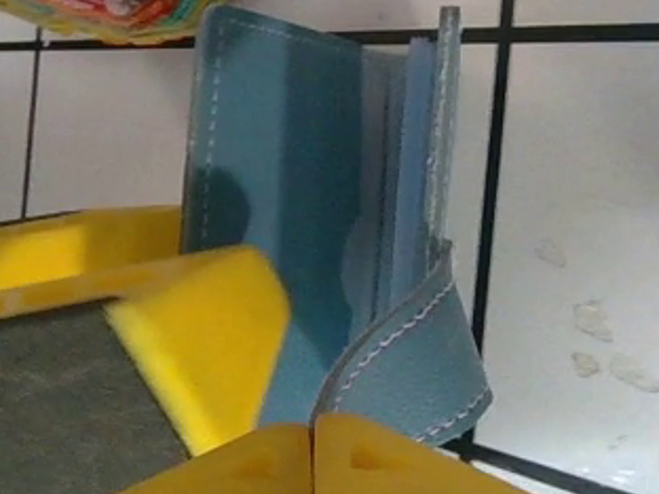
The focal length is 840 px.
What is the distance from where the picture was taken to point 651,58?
0.177m

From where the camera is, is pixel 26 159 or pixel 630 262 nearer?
pixel 630 262

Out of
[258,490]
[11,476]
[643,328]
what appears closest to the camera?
[258,490]

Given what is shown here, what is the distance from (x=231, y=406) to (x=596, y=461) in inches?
3.70

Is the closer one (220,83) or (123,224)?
(220,83)

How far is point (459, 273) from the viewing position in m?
0.207

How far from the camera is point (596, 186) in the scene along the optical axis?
0.186m

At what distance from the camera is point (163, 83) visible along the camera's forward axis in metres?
0.271

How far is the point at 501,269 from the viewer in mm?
200

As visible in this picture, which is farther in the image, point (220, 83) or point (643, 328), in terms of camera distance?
point (643, 328)

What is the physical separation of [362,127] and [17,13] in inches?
5.62

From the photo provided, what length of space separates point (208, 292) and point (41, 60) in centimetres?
21.8

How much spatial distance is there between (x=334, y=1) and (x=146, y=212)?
8.2 cm

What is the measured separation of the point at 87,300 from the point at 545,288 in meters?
0.112

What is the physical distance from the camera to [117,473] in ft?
0.403

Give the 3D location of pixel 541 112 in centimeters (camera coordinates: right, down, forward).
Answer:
(4.9, -3.1, 19.2)

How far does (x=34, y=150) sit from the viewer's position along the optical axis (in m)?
0.318

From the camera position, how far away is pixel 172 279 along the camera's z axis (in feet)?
0.429

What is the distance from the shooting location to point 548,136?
0.192 m

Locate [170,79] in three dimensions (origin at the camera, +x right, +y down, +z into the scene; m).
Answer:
(-0.053, -0.055, 0.270)

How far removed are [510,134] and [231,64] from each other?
0.076 metres

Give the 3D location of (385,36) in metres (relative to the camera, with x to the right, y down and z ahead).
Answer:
(0.015, -0.056, 0.218)

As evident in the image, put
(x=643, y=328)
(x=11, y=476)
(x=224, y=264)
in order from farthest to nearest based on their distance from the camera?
(x=643, y=328)
(x=224, y=264)
(x=11, y=476)
